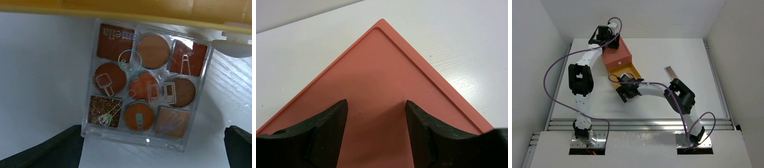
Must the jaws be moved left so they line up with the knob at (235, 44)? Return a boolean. False
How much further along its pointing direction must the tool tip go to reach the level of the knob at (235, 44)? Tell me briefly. Looks like 3.0cm.
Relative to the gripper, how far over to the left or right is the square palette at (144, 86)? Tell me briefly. 0.5cm to the left.
